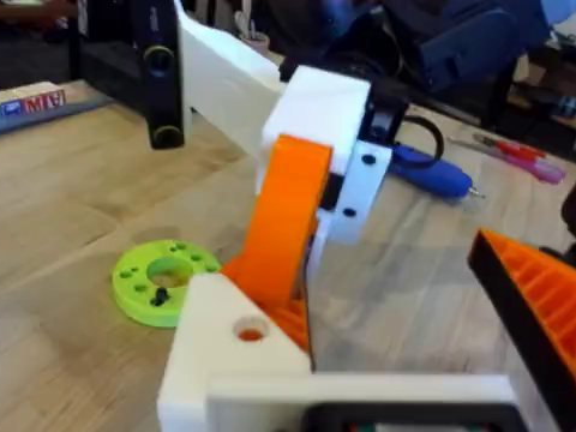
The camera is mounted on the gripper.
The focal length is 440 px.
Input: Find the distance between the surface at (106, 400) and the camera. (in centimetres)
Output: Approximately 28.4 cm.
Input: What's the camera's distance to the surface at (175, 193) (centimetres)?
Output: Approximately 49.0 cm.
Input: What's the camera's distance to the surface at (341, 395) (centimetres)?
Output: Approximately 8.5 cm.
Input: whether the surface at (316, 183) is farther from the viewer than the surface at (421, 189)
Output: No.
